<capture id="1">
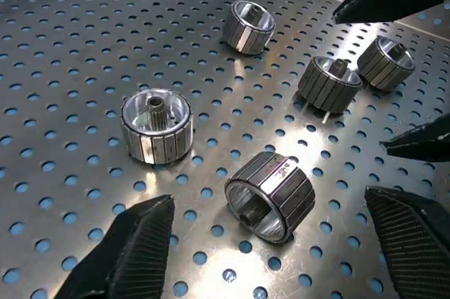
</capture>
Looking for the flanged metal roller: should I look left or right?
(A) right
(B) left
B
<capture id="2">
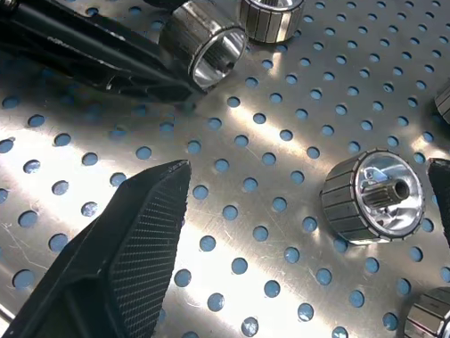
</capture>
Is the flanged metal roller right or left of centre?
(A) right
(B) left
A
